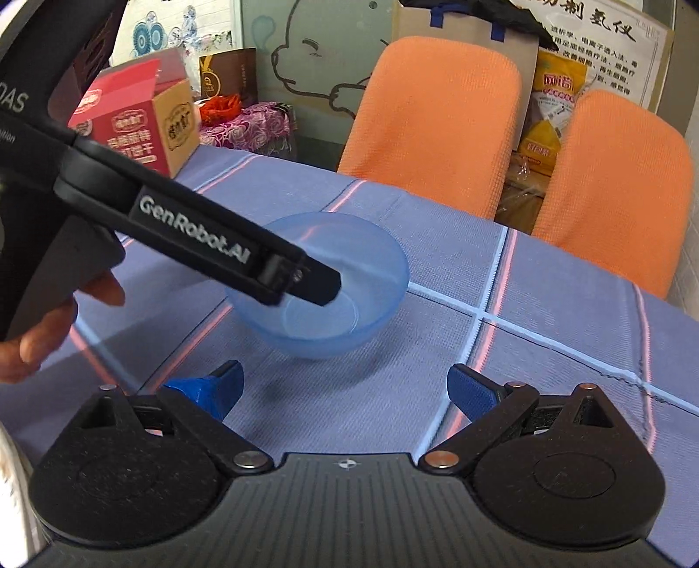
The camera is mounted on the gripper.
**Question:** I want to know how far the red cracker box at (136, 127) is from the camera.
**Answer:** roughly 10.7 inches

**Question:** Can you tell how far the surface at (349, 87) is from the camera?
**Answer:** roughly 46.2 inches

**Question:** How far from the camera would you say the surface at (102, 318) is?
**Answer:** roughly 7.7 inches

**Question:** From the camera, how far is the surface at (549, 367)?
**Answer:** roughly 6.9 inches

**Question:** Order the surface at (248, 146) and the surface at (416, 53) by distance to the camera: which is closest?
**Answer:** the surface at (416, 53)

